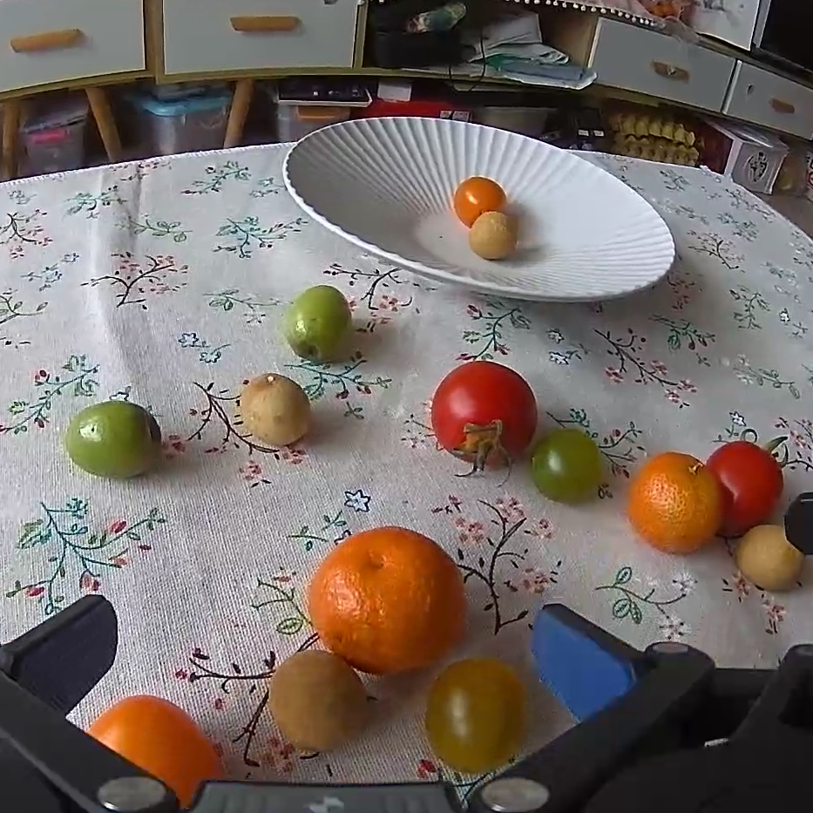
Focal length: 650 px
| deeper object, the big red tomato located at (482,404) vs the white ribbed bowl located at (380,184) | white ribbed bowl |
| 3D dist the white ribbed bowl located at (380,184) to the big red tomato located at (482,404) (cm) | 18.8 |
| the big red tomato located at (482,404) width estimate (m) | 0.038 |
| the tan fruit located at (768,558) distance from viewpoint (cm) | 19.8 |
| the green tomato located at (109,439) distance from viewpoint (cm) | 20.8 |
